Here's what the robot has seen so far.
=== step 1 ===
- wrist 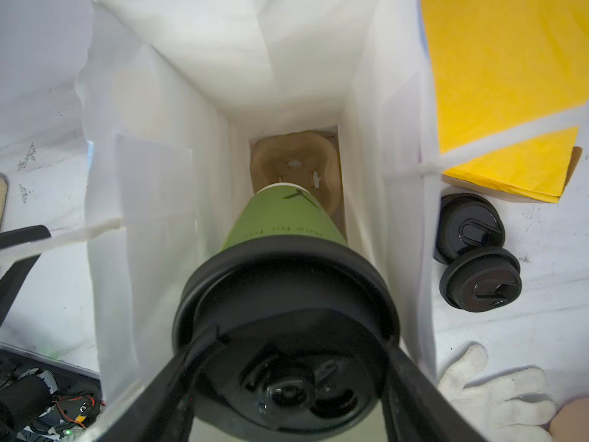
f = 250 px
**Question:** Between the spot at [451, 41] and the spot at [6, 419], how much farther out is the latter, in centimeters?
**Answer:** 4.5 cm

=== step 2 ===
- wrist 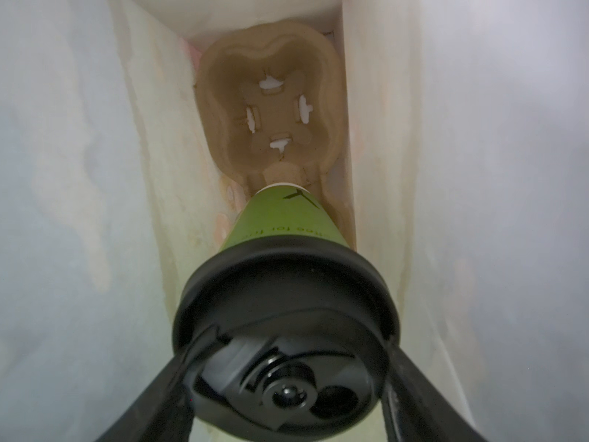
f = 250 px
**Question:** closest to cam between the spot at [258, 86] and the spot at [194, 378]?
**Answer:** The spot at [194, 378]

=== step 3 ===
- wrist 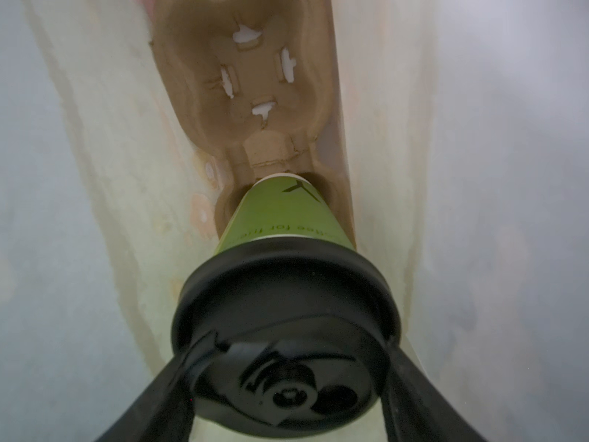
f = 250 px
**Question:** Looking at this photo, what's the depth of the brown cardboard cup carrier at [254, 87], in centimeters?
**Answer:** 16.1 cm

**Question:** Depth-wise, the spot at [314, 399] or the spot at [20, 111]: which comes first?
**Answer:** The spot at [314, 399]

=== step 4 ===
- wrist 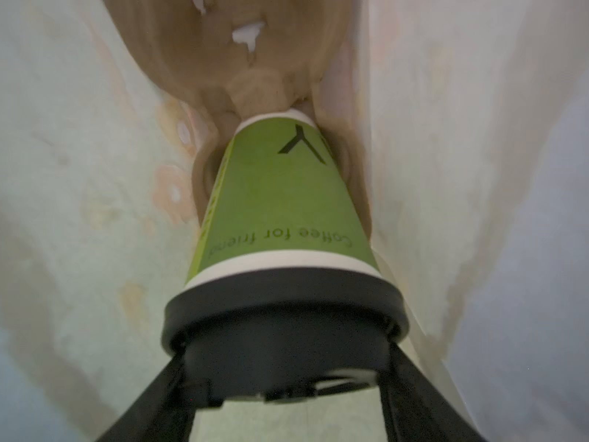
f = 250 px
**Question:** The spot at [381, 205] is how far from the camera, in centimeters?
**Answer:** 20.9 cm

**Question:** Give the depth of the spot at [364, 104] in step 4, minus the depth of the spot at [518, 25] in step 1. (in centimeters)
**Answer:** -9.4 cm

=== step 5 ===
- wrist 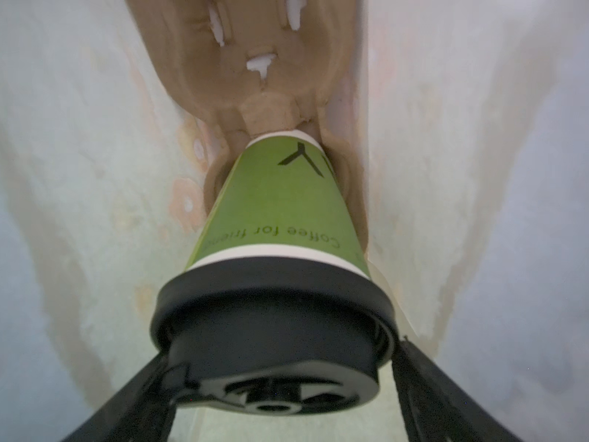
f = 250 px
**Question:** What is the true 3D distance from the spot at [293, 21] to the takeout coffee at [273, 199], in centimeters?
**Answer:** 12.5 cm

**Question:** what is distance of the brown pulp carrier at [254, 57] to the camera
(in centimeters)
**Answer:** 15.9 cm

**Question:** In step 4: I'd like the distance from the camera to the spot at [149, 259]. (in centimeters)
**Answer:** 22.1 cm

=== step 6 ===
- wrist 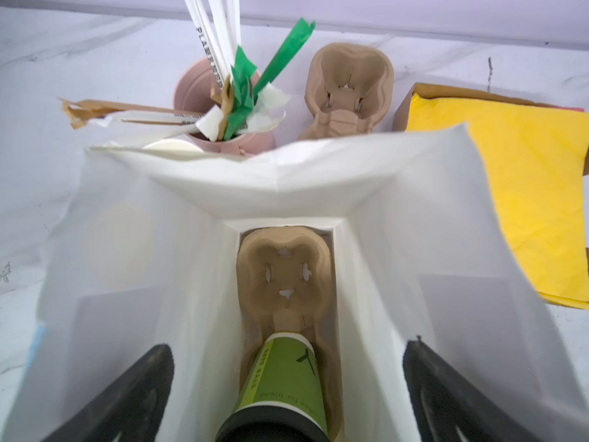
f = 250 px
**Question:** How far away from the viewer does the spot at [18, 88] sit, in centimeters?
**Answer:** 37.7 cm

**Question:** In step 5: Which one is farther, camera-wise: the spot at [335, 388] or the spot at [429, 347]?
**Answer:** The spot at [429, 347]

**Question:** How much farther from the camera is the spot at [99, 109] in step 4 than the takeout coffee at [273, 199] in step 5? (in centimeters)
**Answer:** 7.0 cm

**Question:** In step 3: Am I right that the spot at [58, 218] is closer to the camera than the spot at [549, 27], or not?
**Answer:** No

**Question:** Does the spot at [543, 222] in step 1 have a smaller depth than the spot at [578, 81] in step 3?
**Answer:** No

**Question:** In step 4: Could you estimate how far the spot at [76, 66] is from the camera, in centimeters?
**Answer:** 14.9 cm

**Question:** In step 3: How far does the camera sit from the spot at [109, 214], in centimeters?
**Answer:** 20.9 cm

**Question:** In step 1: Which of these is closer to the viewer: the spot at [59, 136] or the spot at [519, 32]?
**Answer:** The spot at [519, 32]

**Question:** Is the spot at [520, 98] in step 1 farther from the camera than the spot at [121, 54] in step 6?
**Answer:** No

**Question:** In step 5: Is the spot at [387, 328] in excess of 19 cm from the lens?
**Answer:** No

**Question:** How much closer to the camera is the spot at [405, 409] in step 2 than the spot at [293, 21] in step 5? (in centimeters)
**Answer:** 8.0 cm

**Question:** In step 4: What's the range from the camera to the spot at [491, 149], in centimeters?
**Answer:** 18.8 cm

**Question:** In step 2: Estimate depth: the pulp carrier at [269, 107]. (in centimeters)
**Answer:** 20.0 cm

